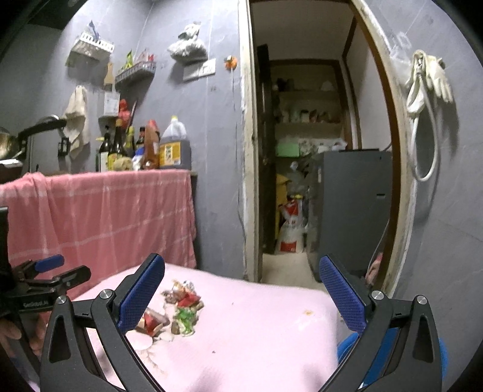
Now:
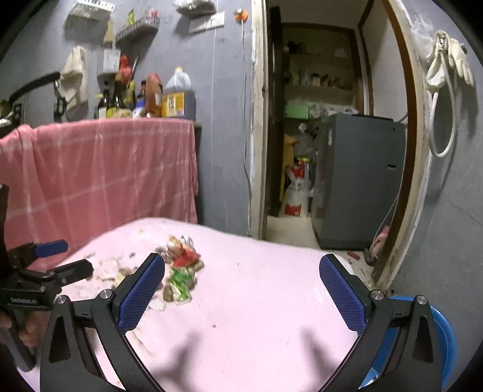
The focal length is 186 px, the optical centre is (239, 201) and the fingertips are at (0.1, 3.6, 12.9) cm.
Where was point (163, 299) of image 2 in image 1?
[171, 333]
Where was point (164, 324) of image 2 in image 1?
[172, 350]
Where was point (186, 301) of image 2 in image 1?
[190, 333]
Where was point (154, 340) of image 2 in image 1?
[165, 363]
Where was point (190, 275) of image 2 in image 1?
[193, 313]
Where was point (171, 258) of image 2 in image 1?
[175, 299]
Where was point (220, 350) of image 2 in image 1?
[219, 369]
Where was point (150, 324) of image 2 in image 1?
[162, 351]
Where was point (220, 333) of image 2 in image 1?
[220, 357]
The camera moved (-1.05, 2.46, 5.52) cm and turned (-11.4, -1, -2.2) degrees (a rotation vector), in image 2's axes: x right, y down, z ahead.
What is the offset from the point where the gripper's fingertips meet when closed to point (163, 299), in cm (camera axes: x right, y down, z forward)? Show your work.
Match in image 1: (171, 333)
Lens distortion: too large to triangulate
Estimated depth ≈ 18.9 cm
Right of the camera ≈ -9.2 cm
Down from the camera ≈ 12.0 cm
Offset = (right, down, depth) − fingertips = (-9.2, 12.0, 18.9) − (0.1, 3.6, 12.9) = (-9.3, 8.4, 6.0) cm
Between the fingers? no
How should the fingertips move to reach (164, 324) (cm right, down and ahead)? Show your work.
Match in image 1: (172, 350)
Lens distortion: too large to triangulate
Estimated depth ≈ 15.2 cm
Right of the camera ≈ -7.9 cm
Down from the camera ≈ 12.9 cm
Offset = (right, down, depth) − fingertips = (-7.9, 12.9, 15.2) − (0.1, 3.6, 12.9) = (-8.0, 9.3, 2.3) cm
Between the fingers? no
